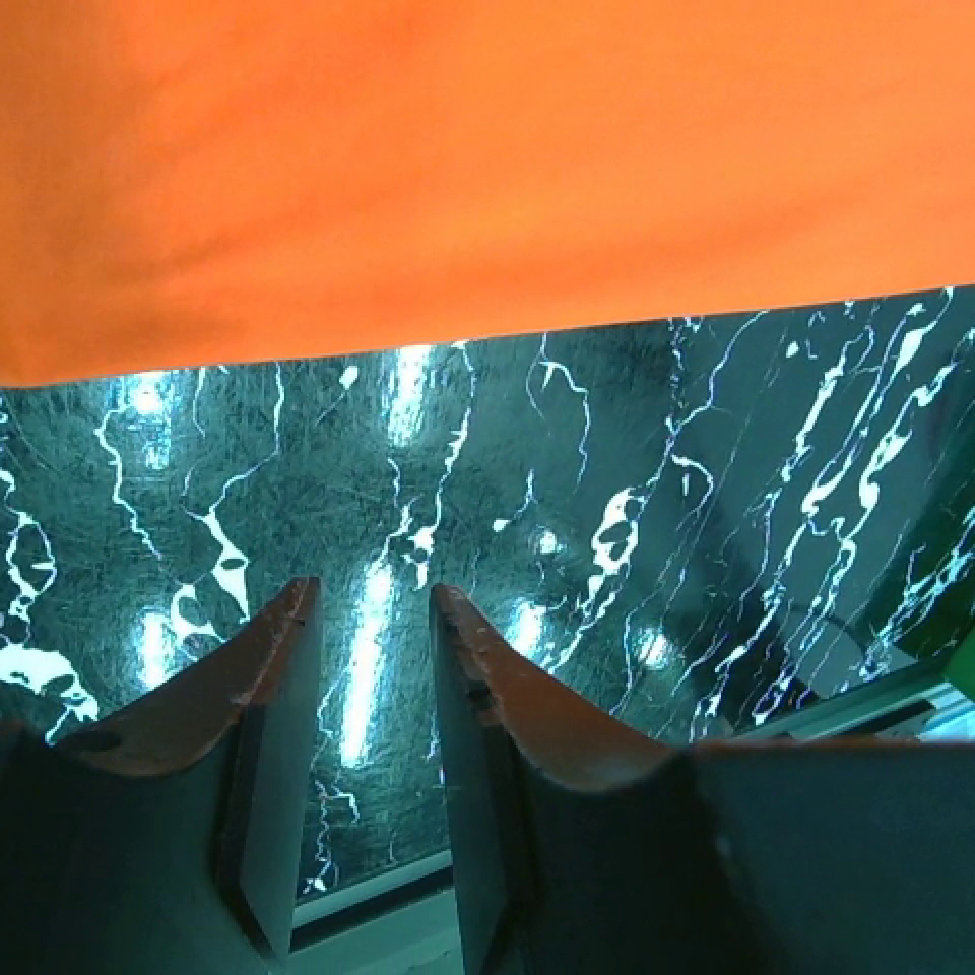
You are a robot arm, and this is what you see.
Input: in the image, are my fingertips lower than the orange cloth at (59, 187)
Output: Yes.
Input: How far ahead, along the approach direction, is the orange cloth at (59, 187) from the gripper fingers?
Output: Only counting the approach direction, the orange cloth at (59, 187) is forward of the fingertip plane by 6.3 centimetres.
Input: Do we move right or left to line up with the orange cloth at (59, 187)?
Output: To bring the tool in line with the orange cloth at (59, 187), nudge it left.
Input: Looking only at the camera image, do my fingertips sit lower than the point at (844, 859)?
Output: No.
